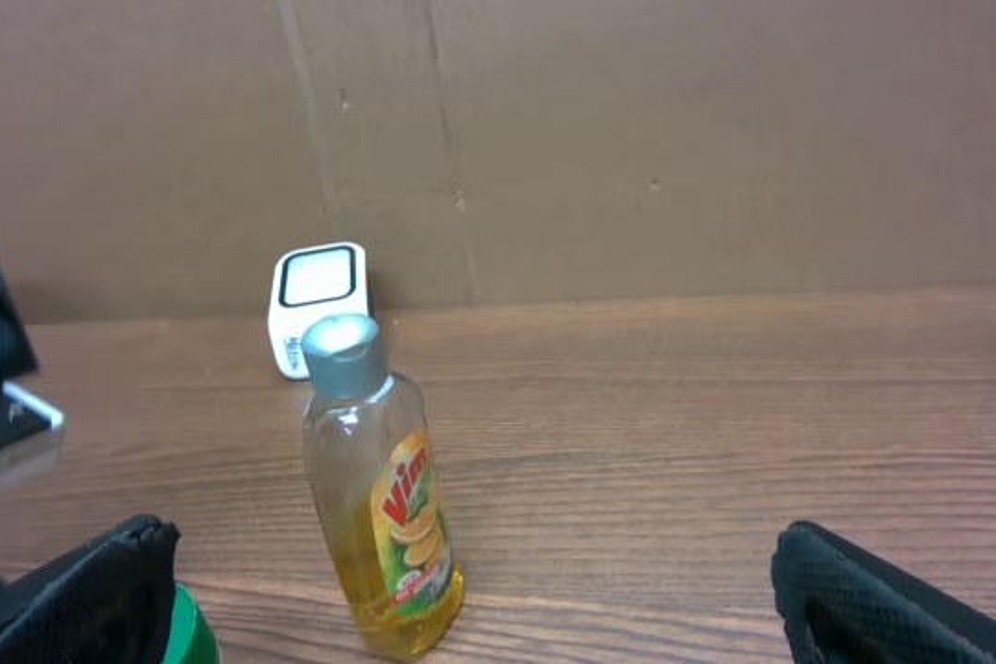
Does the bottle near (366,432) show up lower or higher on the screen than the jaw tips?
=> Higher
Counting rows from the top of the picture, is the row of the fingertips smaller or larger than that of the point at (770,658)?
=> Smaller
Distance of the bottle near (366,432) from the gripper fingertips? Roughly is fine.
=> Around 6 in
